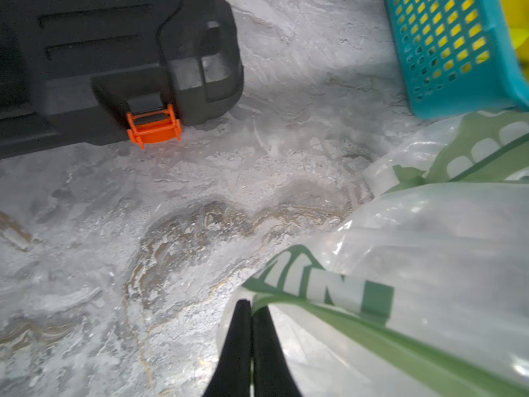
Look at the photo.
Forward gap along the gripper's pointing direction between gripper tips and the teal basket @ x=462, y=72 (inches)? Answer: 5.6
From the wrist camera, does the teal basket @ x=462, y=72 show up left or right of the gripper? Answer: right
